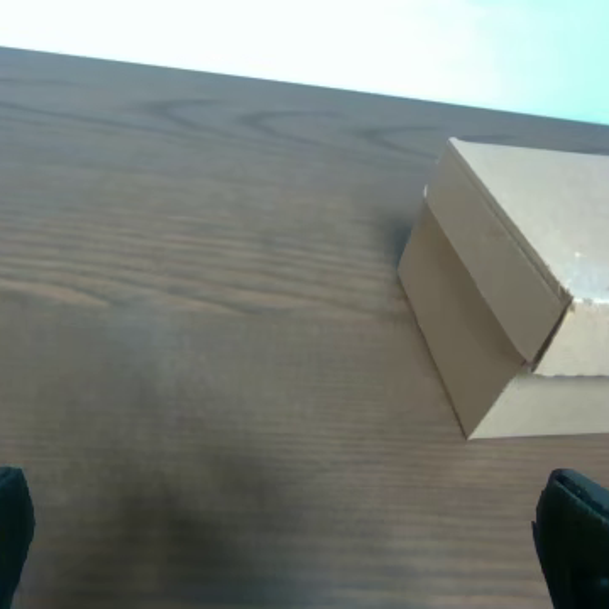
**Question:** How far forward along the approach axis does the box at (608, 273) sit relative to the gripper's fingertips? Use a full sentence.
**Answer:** Only counting the approach direction, the box at (608, 273) is forward of the fingertip plane by 5.5 inches.

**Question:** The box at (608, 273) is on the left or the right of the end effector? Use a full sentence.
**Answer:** Relative to the gripper, the box at (608, 273) is on the right.

